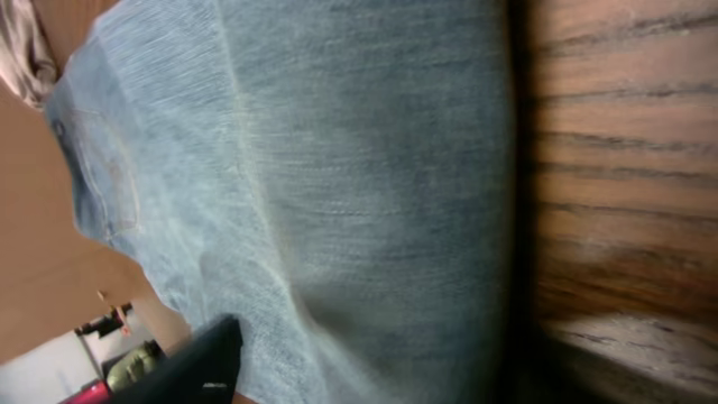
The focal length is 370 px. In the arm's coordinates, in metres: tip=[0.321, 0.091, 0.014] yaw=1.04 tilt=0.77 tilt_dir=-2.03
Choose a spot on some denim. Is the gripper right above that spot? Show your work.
Denim: pixel (283, 128)
Spot straight below the gripper: (355, 334)
Offset right in the image ≈ -0.024 m
Offset up in the image ≈ 0.049 m
Image right, in the arm's axes = (cos(yaw), sin(yaw)) = (cos(1.04), sin(1.04)) = (0.506, 0.862)
Image up, in the arm's axes = (-sin(yaw), cos(yaw)) = (-0.862, 0.506)
Move = offset right · image right + offset up · image up = -0.024 · (0.506, 0.862) + 0.049 · (-0.862, 0.506) = (-0.054, 0.004) m
Target = tip + move = (0.321, 0.091) + (-0.054, 0.004) = (0.267, 0.095) m
Distance to move = √((-0.054)² + 0.004²) = 0.054 m
Lined up (within 0.02 m)? 0.054 ≥ 0.02, so no
